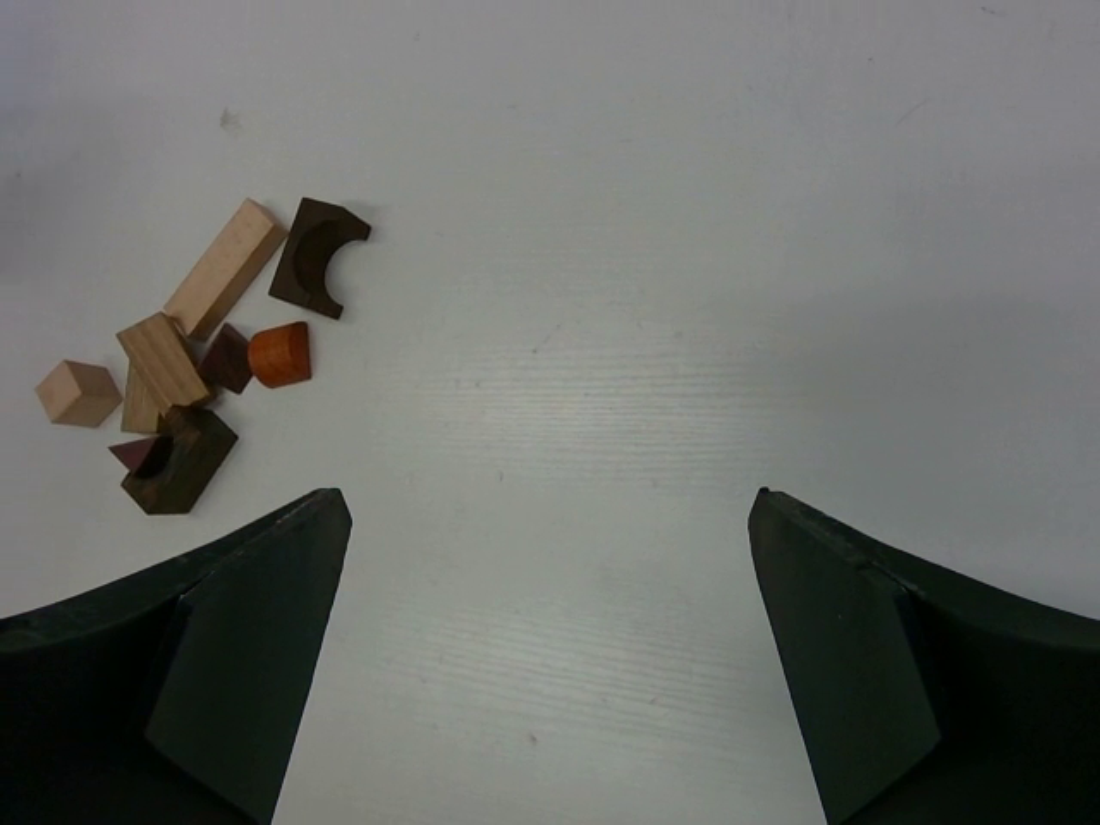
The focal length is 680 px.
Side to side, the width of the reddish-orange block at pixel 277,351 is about 33 millimeters.
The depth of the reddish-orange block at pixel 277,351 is 386 millimeters.
